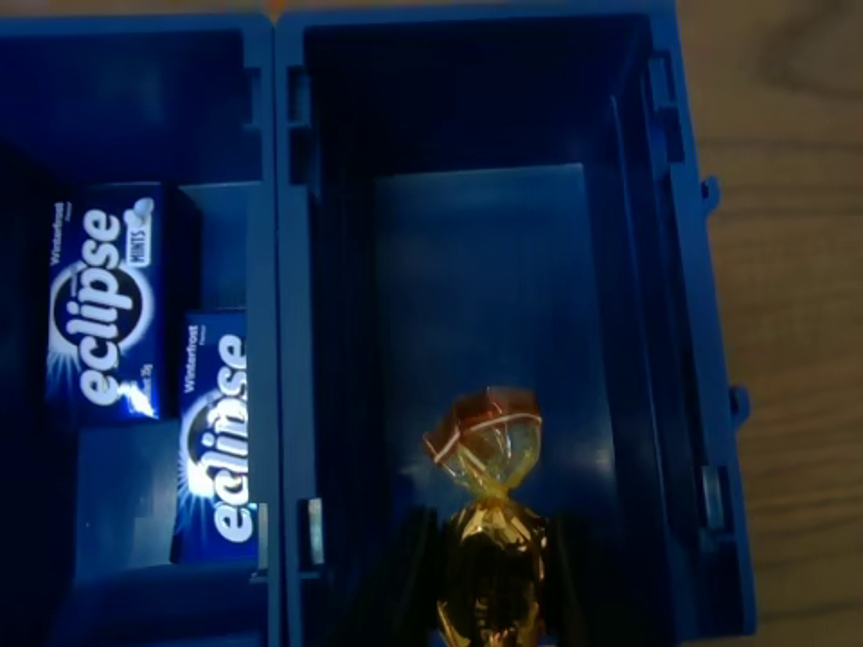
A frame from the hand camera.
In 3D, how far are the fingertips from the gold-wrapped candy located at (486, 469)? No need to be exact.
1 centimeter.

